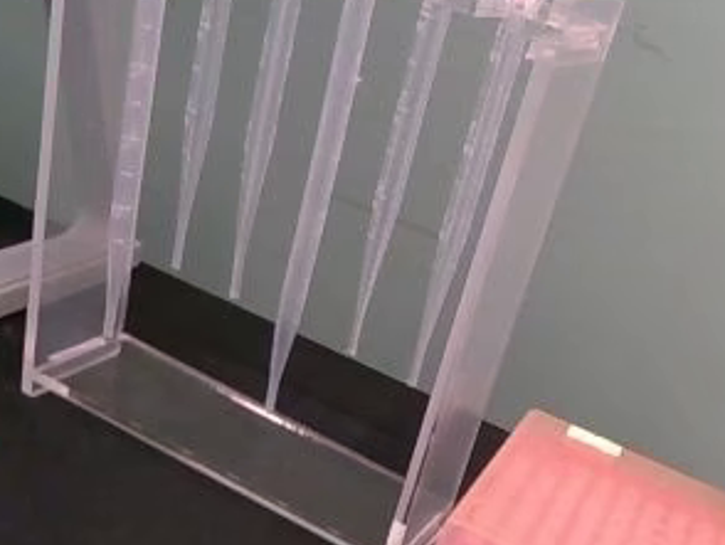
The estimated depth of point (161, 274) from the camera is 0.455 m.
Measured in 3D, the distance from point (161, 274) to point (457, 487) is 0.186 m.
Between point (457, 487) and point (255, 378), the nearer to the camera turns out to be point (457, 487).
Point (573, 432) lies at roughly 0.319 m from the camera.
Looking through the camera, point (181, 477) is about 0.339 m away.
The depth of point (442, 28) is 0.277 m.
